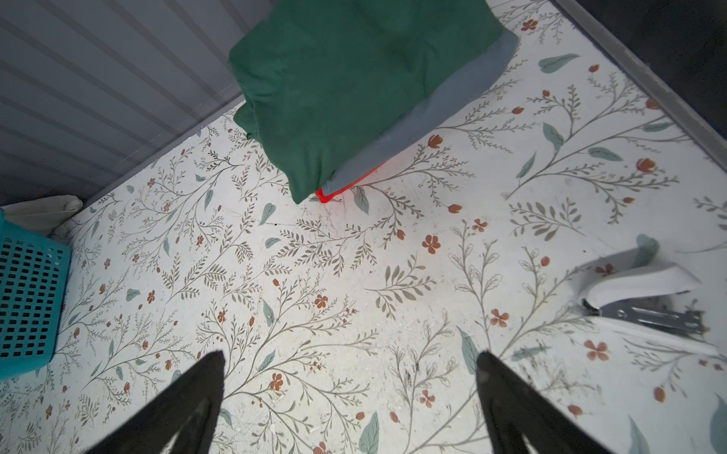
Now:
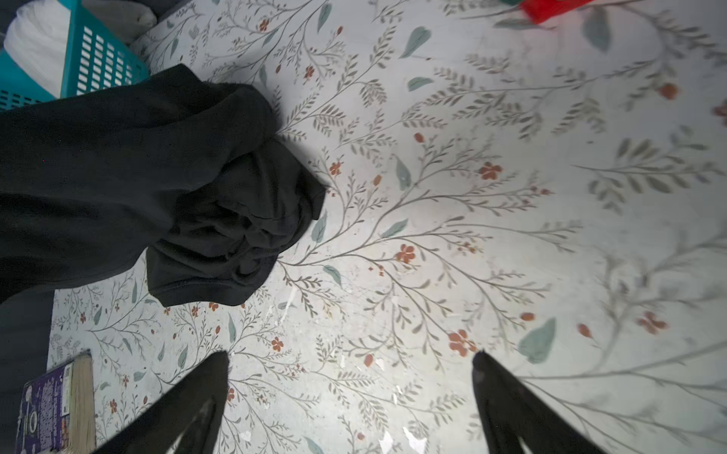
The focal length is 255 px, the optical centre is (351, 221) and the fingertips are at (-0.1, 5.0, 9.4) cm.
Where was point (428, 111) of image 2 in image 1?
[279, 261]
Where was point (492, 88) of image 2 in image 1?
[314, 241]
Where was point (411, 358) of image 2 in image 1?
out of view
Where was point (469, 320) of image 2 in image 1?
[325, 431]
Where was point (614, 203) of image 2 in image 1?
[391, 312]
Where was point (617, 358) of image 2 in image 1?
[416, 434]
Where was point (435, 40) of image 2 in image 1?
[278, 211]
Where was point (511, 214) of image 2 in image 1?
[338, 332]
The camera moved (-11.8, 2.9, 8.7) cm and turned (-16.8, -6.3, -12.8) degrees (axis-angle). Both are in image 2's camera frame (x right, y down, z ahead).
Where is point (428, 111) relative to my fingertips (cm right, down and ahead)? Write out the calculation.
Same point in image 1: (279, 261)
Lens distortion: small
Without the rotation = (279, 261) rotated by (16.8, 6.3, 12.8) degrees = (310, 173)
Disparity in x = 310 - 428 = -118 px
Pixels from centre = 310 - 351 = -41 px
Depth = (focal length · move right - pixels from centre · move ahead) / disparity = (255 · (-11.8) - (-41) · 8.7) / (-118) = (-3009 - (-356.7)) / (-118) = -2652.3 / (-118) = 22.5 cm
Right of the camera ≈ 6.9 cm
Down from the camera ≈ -9.1 cm
From the fingertips = (right, down, depth) - fingertips = (6.9, -9.1, 22.5) - (-0.1, 5.0, 9.4) = (7.0, -14.1, 13.1) cm
Is that point where the fingertips would close? no
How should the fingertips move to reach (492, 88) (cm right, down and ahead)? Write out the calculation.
Same point in image 1: (314, 241)
Lens distortion: small
Without the rotation = (314, 241) rotated by (16.8, 6.3, 12.8) degrees = (347, 160)
Disparity in x = 347 - 492 = -145 px
Pixels from centre = 347 - 351 = -4 px
Depth = (focal length · move right - pixels from centre · move ahead) / disparity = (255 · (-11.8) - (-4) · 8.7) / (-145) = (-3009 - (-34.8)) / (-145) = -2974.2 / (-145) = 20.5 cm
Right of the camera ≈ 11.4 cm
Down from the camera ≈ -10.1 cm
From the fingertips = (right, down, depth) - fingertips = (11.4, -10.1, 20.5) - (-0.1, 5.0, 9.4) = (11.5, -15.1, 11.1) cm
Is that point where the fingertips would close? no
